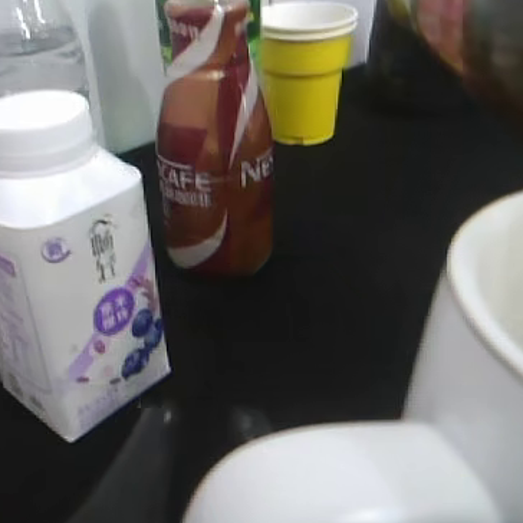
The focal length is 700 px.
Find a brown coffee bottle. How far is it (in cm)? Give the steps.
Position in the image: (214, 128)
Endpoints: (159, 112), (265, 110)
Size in pixels = √((265 − 159)² + (112 − 110)²) = 106 px
Actual size ≈ 5.0 cm
Depth = focal length × actual size / size in pixels = 700 × 5.0 / 106 = 33.0 cm
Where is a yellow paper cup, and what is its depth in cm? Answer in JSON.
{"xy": [306, 62], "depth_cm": 47.2}
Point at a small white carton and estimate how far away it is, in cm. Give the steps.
Position in the image: (66, 265)
Endpoints: (20, 90), (108, 415)
Size in pixels = √((108 − 20)² + (415 − 90)²) = 337 px
Actual size ≈ 12.5 cm
Depth = focal length × actual size / size in pixels = 700 × 12.5 / 337 = 26.0 cm
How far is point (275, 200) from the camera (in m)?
0.422
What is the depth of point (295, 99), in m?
0.483
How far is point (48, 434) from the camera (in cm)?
26.8
